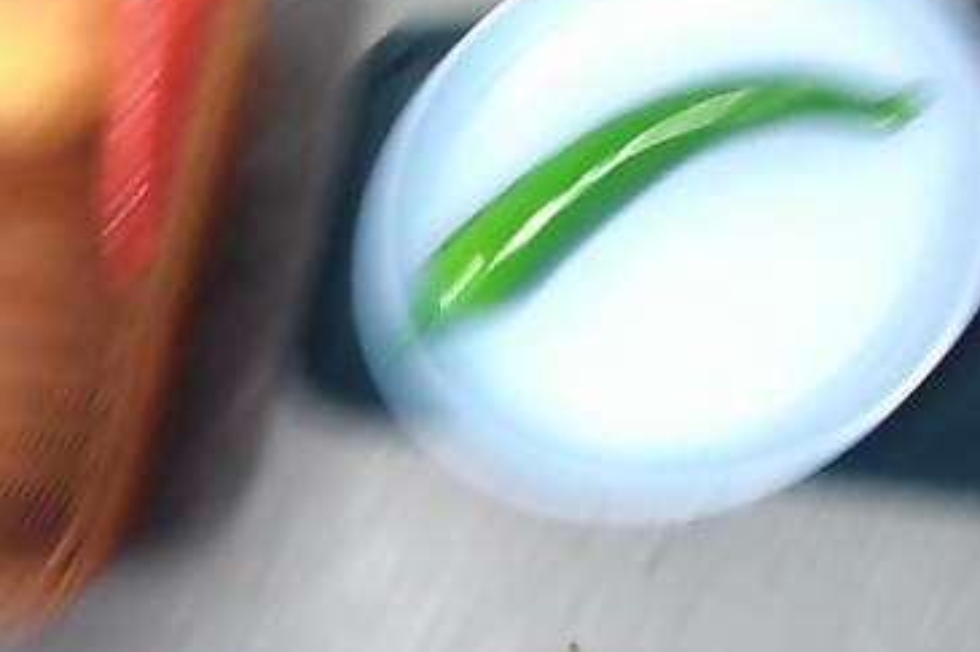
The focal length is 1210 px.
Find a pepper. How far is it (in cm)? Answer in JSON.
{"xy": [557, 205], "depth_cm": 38.7}
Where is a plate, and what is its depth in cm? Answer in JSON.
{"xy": [728, 334], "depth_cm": 38.2}
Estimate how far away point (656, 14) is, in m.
0.404
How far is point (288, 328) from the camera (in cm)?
45.6
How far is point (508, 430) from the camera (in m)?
0.391
